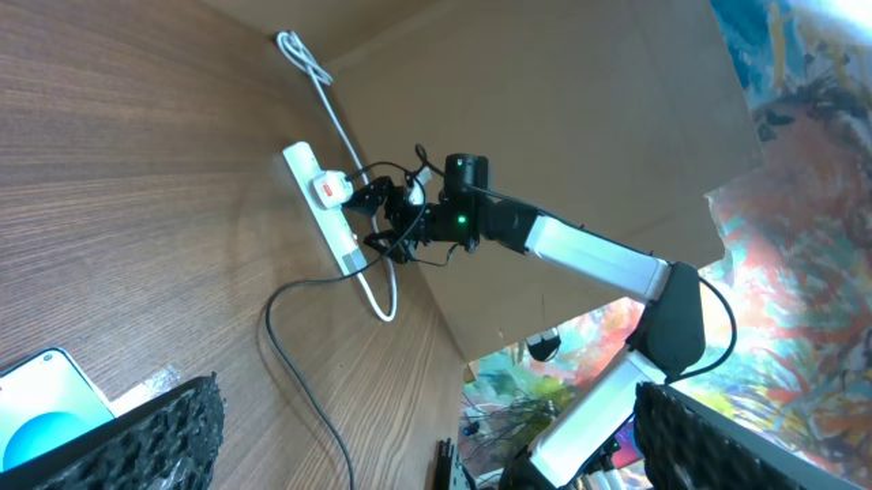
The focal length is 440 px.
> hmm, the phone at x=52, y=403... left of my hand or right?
Going by the photo, left.
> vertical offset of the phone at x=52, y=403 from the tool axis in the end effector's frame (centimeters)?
It's 9.8 cm down.
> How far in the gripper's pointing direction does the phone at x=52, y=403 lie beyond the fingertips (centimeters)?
About 9.4 cm, forward only.
